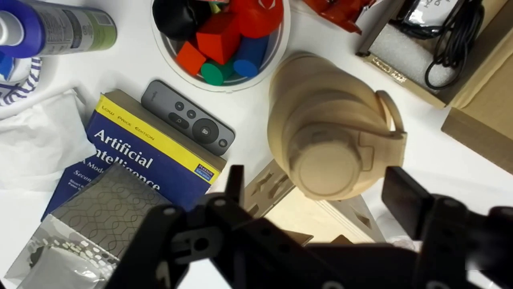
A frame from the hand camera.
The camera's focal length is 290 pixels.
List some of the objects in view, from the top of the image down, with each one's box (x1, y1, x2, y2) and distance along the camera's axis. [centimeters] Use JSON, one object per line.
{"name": "white plastic bowl", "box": [151, 0, 291, 92], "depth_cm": 33.5}
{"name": "open cardboard box", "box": [357, 0, 513, 173], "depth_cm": 34.3}
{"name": "black cable", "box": [425, 0, 485, 90], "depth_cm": 32.8}
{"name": "red block", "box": [196, 13, 241, 65], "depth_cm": 30.2}
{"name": "black cable", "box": [389, 20, 443, 40], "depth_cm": 34.8}
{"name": "red block", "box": [176, 41, 207, 76], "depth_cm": 33.8}
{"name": "beige water bottle", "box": [268, 53, 406, 200], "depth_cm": 16.2}
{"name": "gray remote control", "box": [141, 80, 235, 156], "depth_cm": 41.4}
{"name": "white tissue", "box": [0, 90, 96, 191], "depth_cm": 42.2}
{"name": "blue book", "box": [43, 90, 226, 218], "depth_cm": 39.6}
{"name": "patterned gray box", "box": [6, 164, 170, 283], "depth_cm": 31.7}

